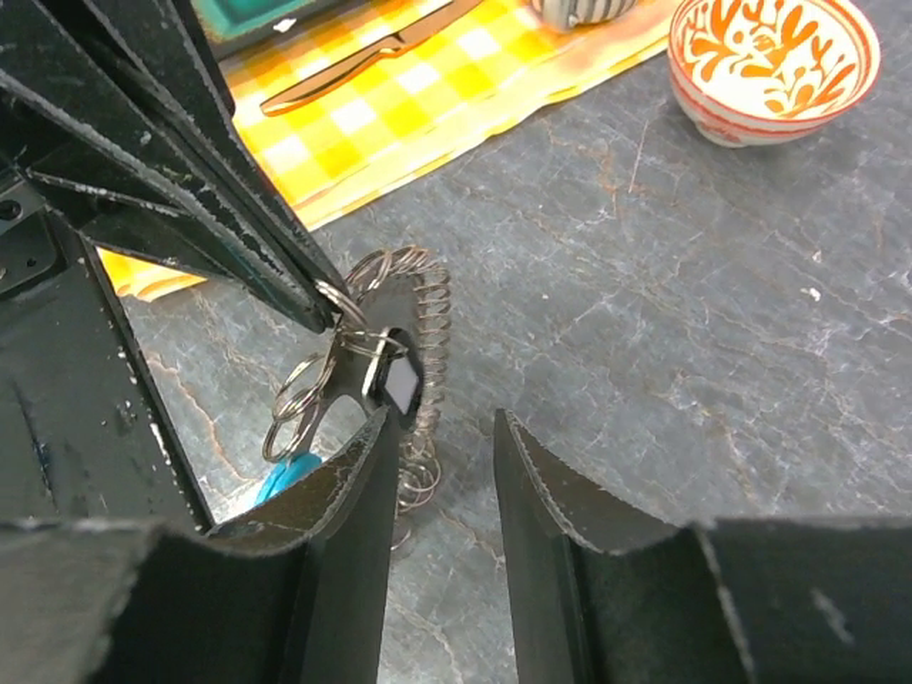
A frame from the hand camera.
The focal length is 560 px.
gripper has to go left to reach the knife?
yep
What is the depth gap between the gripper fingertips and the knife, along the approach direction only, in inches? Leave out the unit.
13.4
